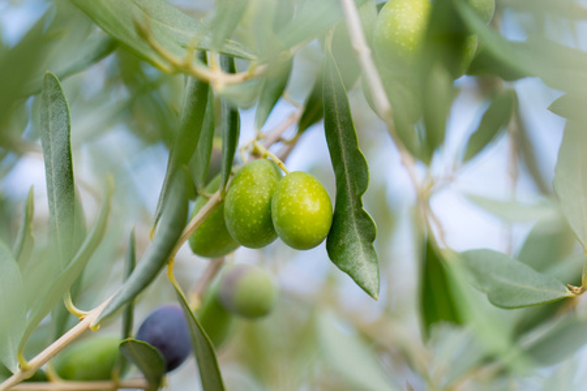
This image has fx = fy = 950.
Estimate the distance from the camera to the narrow green leaf at x=348, y=189.
A. 13.9 cm
B. 20.5 cm
B. 20.5 cm
Determine the physical width of the dark purple olive at x=167, y=334. Measure in cm.
1.4 cm
What's the overall length of the narrow green leaf at x=348, y=189?
A. 25.5 cm
B. 2.4 cm
C. 5.3 cm
D. 11.7 cm
C. 5.3 cm
Okay, and how long is the ripe green olive at x=252, y=203?
A. 2.0 cm
B. 16.2 cm
C. 8.0 cm
D. 4.0 cm
A. 2.0 cm
